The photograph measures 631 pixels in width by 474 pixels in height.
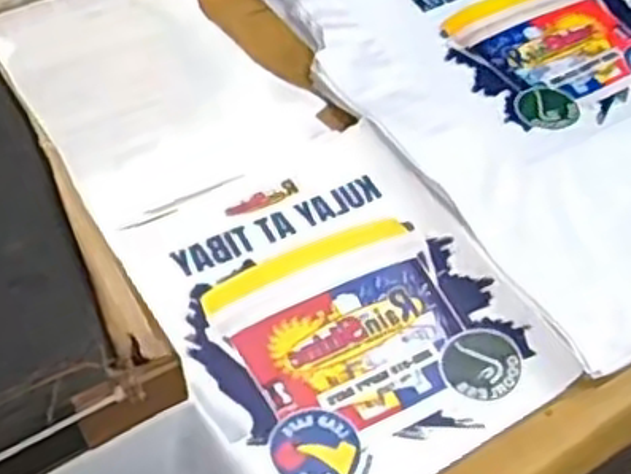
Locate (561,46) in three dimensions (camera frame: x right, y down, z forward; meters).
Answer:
(0.295, -0.228, 1.098)

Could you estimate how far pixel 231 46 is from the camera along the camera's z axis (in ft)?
3.590

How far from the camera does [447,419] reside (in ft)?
2.607

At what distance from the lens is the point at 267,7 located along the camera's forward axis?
1.150 metres

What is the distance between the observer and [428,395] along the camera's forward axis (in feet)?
2.658

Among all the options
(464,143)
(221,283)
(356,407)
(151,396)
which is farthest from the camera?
(464,143)

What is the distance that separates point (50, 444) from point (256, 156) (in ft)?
1.668

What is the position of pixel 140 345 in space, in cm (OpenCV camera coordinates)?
(-9.5, 5.9, 52.0)

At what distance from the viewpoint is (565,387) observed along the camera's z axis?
807mm

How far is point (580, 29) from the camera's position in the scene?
111.7cm

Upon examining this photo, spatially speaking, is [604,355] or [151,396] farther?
[604,355]

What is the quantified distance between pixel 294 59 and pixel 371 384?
1.448ft

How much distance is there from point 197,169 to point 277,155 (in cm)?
8.7

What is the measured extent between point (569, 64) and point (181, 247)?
50.3cm

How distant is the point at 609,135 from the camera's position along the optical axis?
0.998 metres

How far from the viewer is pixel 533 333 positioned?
82.9 centimetres

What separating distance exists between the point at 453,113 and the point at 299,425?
411 mm

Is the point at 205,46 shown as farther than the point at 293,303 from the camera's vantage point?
Yes

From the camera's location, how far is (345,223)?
936 mm

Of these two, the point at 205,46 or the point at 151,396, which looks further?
the point at 205,46

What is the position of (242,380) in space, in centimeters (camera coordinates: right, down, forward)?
(-6.2, 12.4, 81.8)

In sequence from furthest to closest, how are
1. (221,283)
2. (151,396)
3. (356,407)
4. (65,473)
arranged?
(221,283) → (356,407) → (65,473) → (151,396)

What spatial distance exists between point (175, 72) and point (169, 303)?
0.281 meters
